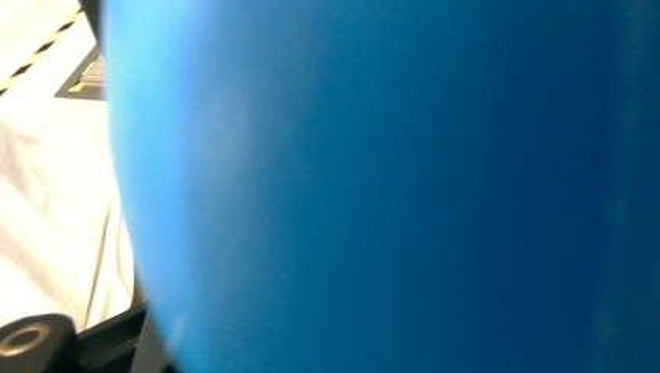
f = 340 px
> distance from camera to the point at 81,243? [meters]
0.332 m
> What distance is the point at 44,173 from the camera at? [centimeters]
35.2 cm
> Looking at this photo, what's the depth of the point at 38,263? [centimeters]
29.9 cm
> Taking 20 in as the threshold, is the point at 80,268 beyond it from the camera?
no
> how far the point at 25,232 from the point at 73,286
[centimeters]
6.5 cm
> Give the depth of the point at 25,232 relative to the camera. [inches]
12.1 in
